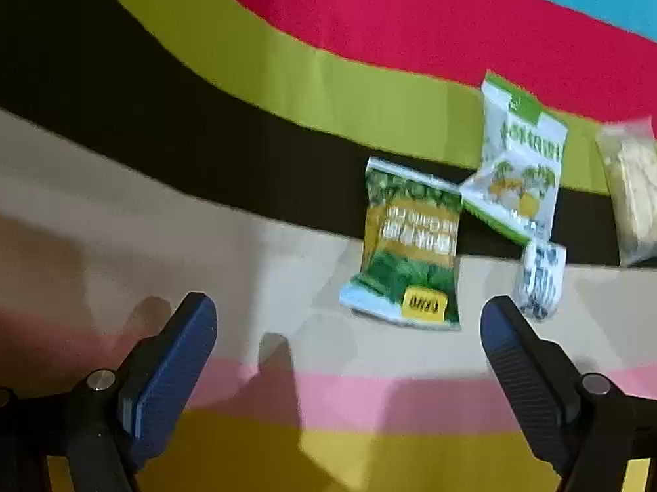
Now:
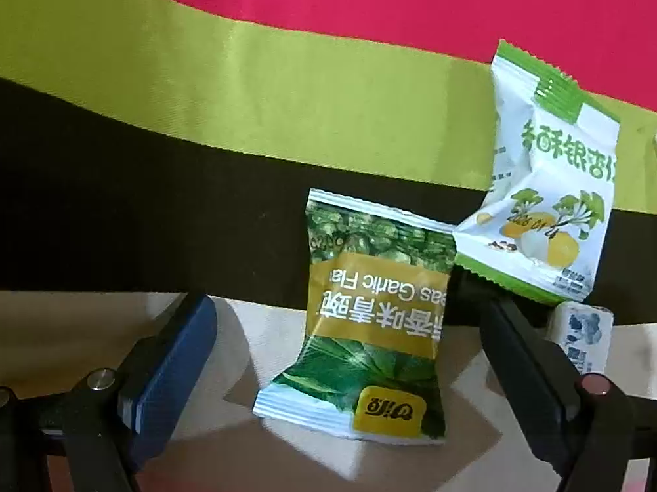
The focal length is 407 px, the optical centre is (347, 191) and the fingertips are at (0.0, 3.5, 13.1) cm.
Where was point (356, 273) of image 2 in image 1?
[404, 210]
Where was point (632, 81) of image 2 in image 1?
[578, 101]
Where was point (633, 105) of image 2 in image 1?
[578, 116]
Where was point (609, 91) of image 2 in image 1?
[561, 106]
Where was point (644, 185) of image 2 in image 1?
[589, 171]
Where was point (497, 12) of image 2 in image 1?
[485, 52]
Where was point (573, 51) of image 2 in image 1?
[537, 80]
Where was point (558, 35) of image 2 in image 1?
[524, 70]
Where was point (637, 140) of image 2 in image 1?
[582, 140]
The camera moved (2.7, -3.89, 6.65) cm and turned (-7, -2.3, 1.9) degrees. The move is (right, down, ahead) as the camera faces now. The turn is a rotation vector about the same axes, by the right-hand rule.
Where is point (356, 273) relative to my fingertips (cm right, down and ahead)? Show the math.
Match in image 1: (404, 210)
Lens distortion: small
Corrected for the turn = (404, 210) rotated by (7, 2.3, -1.9) degrees = (421, 158)
Disparity in y = 158 − 273 = -115 px
Pixels from centre = 158 − 191 = -33 px
Depth = (focal length × move down − pixels from centre × move ahead) ÷ disparity = (407 × (-3.89) − (-33) × 6.65) ÷ (-115) = (-1583.23 − (-219.45)) ÷ (-115) = -1363.78 ÷ (-115) = 11.9 cm
Right of the camera = (x − centre x) × depth ÷ focal length = (356 − 347) × 11.9 ÷ 407 = 0.3 cm
Down from the camera = (y − centre y) × depth ÷ focal length = (273 − 191) × 11.9 ÷ 407 = 2.4 cm
Offset = (right, down, depth) − fingertips = (0.3, 2.4, 11.9) − (0.0, 3.5, 13.1) = (0.3, -1.1, -1.2) cm
Between the fingers? maybe
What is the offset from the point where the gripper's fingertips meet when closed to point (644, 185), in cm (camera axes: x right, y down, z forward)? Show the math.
Match in image 1: (589, 171)
Lens distortion: large, but it mostly cancels out here
Corrected for the turn = (589, 171) rotated by (7, 2.3, -1.9) degrees = (614, 111)
Disparity in y = 111 − 185 = -74 px
Pixels from centre = 111 − 191 = -80 px
Depth = (focal length × move down − pixels from centre × move ahead) ÷ disparity = (407 × (-3.89) − (-80) × 6.65) ÷ (-74) = (-1583.23 − (-532)) ÷ (-74) = -1051.23 ÷ (-74) = 14.2 cm
Right of the camera ≈ 12.9 cm
Down from the camera ≈ -0.3 cm
Offset = (right, down, depth) − fingertips = (12.9, -0.3, 14.2) − (0.0, 3.5, 13.1) = (12.9, -3.8, 1.1) cm
Between the fingers? no
